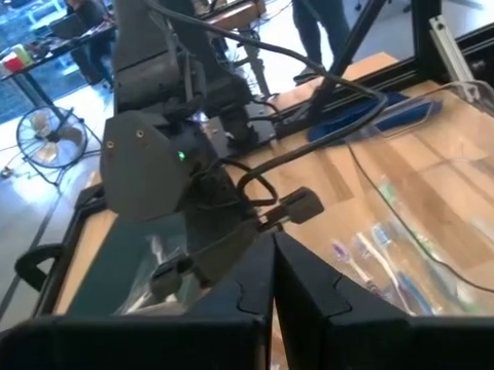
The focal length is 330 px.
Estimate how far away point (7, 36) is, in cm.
366.6
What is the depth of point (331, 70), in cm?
58.4
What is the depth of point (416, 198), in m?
0.418
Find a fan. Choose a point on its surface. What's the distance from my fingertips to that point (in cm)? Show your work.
Where the fingertips would meet: at (277, 246), depth ≈ 11.0 cm
Fan: at (53, 140), depth ≈ 309.1 cm
Ahead = object depth - fingertip depth = 309.1 - 11.0 = 298.1 cm
Right of the fingertips ≈ -181.2 cm
Down from the fingertips ≈ -46.7 cm
Distance = √(ahead² + right² + down²) = √(298.1² + (-181.2)² + (-46.7)²) = 352.0 cm
